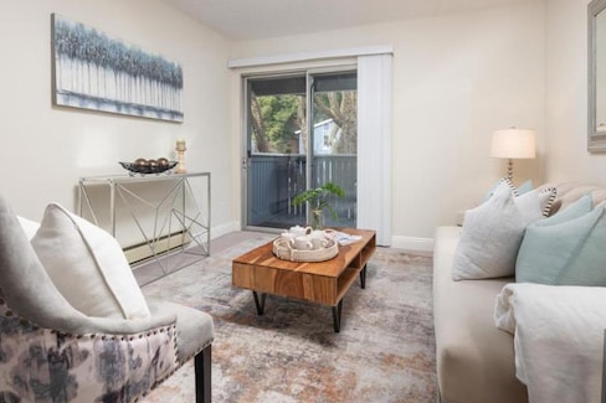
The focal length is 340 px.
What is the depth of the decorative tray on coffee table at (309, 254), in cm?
191.6
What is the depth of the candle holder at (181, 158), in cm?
313.4
